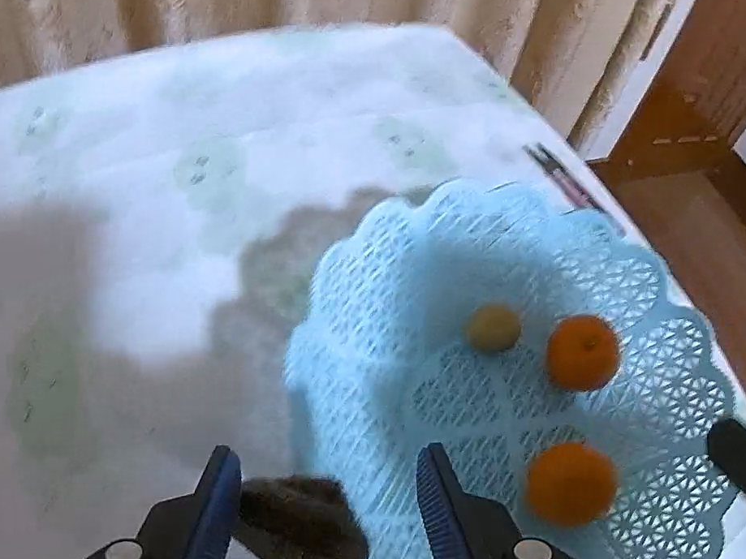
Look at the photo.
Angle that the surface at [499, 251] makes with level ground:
48°
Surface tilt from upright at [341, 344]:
37°
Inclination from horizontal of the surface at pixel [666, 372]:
51°
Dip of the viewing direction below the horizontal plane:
53°
